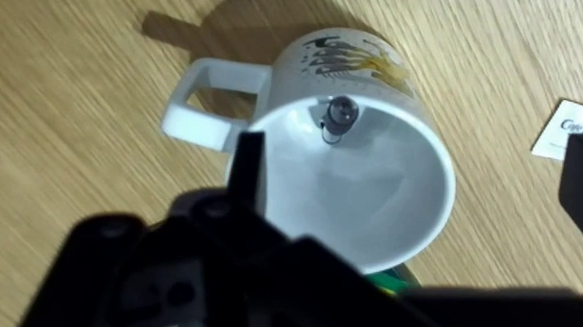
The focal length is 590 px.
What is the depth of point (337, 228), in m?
0.28
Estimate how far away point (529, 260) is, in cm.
38.0
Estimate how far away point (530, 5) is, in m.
0.29
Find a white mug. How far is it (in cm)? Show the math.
Position in the image: (359, 194)
Endpoints: (246, 63), (442, 229)
Size in pixels = sqrt((442 - 246)**2 + (229 - 63)**2) = 257 px
Real size ~ 12.1 cm
Distance from the camera = focal length * real size / size in pixels = 590 * 12.1 / 257 = 27.8 cm
